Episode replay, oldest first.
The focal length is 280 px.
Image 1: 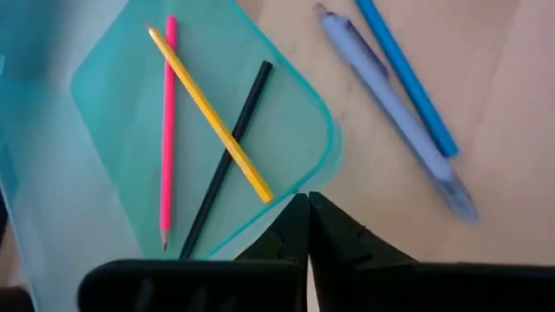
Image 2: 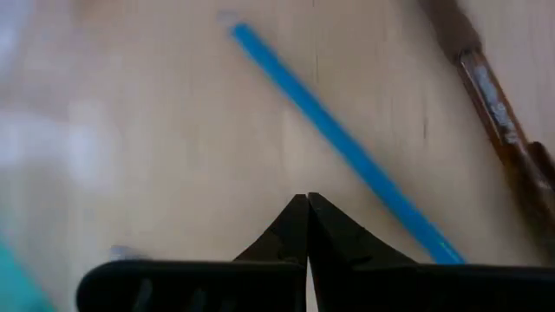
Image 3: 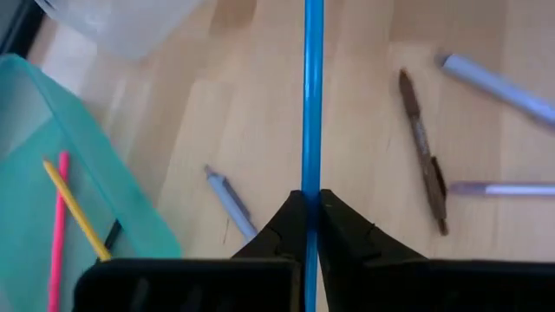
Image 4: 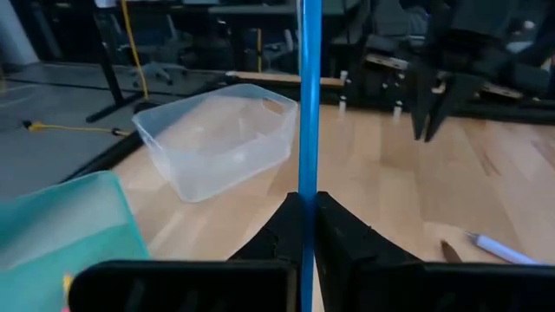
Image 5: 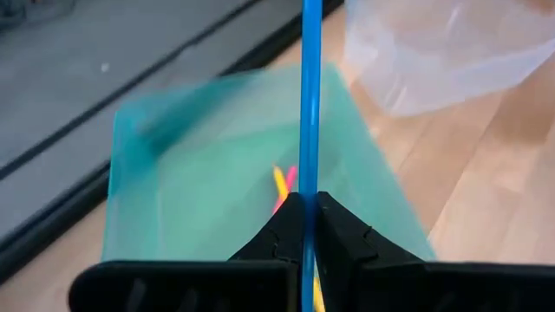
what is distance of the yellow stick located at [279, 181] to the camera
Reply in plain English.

The distance between the lens and the yellow stick located at [279, 181] is 24.9 cm.

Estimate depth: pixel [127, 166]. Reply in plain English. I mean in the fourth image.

Pixel [127, 166] appears at a camera distance of 42.0 cm.

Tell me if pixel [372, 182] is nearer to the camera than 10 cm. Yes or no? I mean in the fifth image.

no

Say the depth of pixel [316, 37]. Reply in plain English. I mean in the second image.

Pixel [316, 37] appears at a camera distance of 12.3 cm.

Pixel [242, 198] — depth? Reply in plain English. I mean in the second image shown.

By my estimate, pixel [242, 198] is 13.1 cm from the camera.

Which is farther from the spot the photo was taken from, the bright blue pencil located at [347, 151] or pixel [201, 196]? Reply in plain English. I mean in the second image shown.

Comparing pixel [201, 196] and the bright blue pencil located at [347, 151], the more distant object is pixel [201, 196].

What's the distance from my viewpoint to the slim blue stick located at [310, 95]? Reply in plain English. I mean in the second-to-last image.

From where the picture was taken, the slim blue stick located at [310, 95] is about 9.7 cm away.

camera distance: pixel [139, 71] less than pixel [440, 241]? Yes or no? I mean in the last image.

no

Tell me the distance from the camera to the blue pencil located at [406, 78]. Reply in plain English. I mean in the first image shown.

The camera depth at the blue pencil located at [406, 78] is 14.0 cm.

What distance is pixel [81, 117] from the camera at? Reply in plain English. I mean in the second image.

The distance from the camera to pixel [81, 117] is 17.0 cm.

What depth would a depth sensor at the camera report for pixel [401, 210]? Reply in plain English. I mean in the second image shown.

Pixel [401, 210] appears at a camera distance of 10.8 cm.

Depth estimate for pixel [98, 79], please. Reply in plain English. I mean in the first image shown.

Relative to the camera, pixel [98, 79] sits at a depth of 24.7 cm.

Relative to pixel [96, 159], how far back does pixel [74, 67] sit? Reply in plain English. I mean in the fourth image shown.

Pixel [74, 67] sits deeper in the scene than pixel [96, 159], by 350.7 cm.

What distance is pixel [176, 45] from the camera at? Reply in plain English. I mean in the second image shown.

The range from the camera to pixel [176, 45] is 14.9 cm.

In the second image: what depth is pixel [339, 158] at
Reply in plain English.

From where the picture was taken, pixel [339, 158] is about 11.7 cm away.

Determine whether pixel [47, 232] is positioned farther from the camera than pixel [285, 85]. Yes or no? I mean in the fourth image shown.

no

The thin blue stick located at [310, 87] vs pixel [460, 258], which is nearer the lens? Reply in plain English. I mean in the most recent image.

In the comparison between the thin blue stick located at [310, 87] and pixel [460, 258], the closer to the camera is the thin blue stick located at [310, 87].

